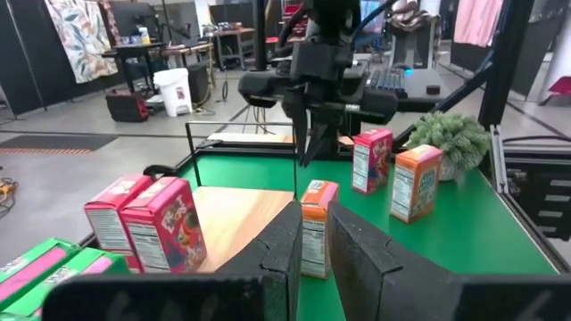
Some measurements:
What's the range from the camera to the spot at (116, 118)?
Around 13.7 feet
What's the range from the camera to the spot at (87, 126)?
Around 13.3 feet
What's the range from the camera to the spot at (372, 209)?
Around 1.8 feet
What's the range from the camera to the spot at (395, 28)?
Around 11.5 feet
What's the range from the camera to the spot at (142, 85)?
Around 15.4 feet
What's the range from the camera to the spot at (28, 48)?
Around 14.6 feet
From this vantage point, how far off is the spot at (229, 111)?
Around 14.0 feet
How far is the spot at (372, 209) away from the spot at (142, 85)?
Around 16.6 feet
